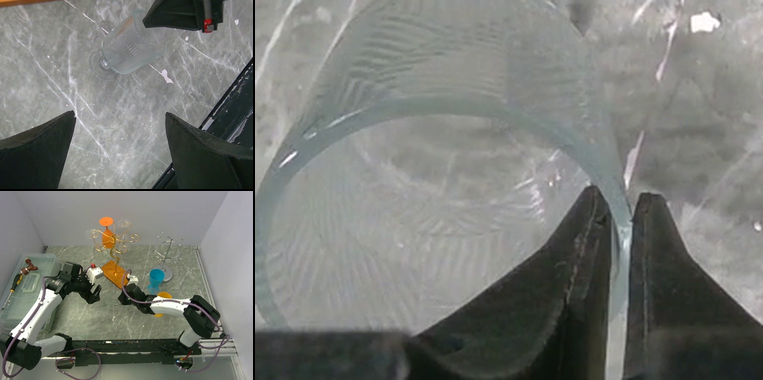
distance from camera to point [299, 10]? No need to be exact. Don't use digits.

Thirty-one centimetres.

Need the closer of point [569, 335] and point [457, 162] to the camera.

Point [569, 335].

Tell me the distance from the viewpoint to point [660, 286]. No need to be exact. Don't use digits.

Nine centimetres.

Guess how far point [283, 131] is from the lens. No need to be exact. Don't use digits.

Thirty-two centimetres.

